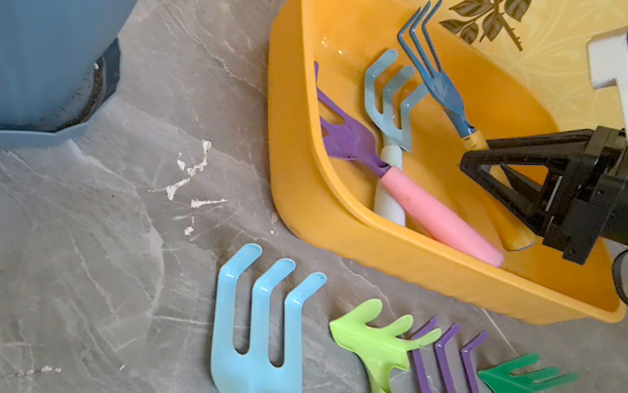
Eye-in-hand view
Input: Estimate, in the real 3D scene, the distance from the surface at x=587, y=91 to the surface at x=244, y=148. Report lengths in metres.
Output: 0.517
Input: Estimate, in the real 3D scene, the distance from the surface at x=23, y=243 to the surface at x=559, y=159. Report lengths in metres.
Output: 0.352
Input: Estimate, in the real 3D scene, the distance from the surface at x=553, y=29 to the surface at x=36, y=225. Report lengths in metres.
Output: 0.593
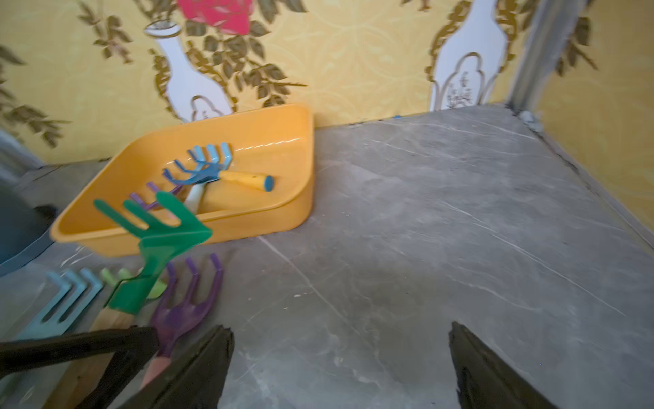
Input: Estimate, in the real 3D scene, the distance from the surface at x=68, y=245 to the surface at x=238, y=139. Report lengths in metres.
Output: 0.325
Input: Estimate, in the real 3D scene, the distance from the surface at x=177, y=50 to the surface at x=515, y=154. Report lengths in metres.
Output: 0.620
Input: Estimate, in the real 3D scene, the distance from the surface at x=381, y=366 to the surface at x=466, y=242. Report lengths in metres.
Output: 0.168
